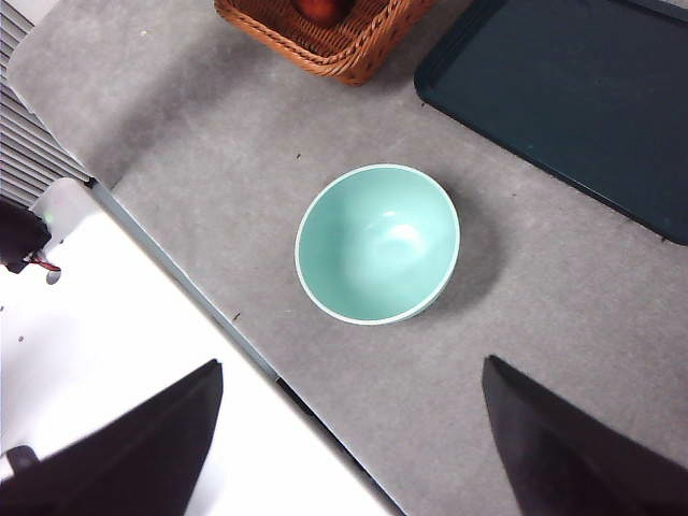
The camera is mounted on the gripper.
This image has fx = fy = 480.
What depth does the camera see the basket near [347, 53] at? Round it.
Roughly 39 centimetres from the viewpoint.

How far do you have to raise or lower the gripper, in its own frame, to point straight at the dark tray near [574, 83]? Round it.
The up/down move of the end effector in its own frame that lines it up with the dark tray near [574, 83] is 6 centimetres up.

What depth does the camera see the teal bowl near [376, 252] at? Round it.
Roughly 39 centimetres from the viewpoint.

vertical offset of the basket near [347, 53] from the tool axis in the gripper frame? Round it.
The up/down move of the end effector in its own frame that lines it up with the basket near [347, 53] is 8 centimetres up.

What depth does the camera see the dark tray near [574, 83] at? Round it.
Roughly 39 centimetres from the viewpoint.

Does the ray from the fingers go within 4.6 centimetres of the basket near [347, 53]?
no

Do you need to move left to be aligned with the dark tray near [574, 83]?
no

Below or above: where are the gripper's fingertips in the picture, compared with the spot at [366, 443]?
In the picture, the gripper's fingertips are above the spot at [366, 443].

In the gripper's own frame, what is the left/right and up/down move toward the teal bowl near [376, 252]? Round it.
It's 2 centimetres to the right and 7 centimetres down.

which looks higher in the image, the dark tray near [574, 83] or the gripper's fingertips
In the image, the dark tray near [574, 83] appears higher than the gripper's fingertips.

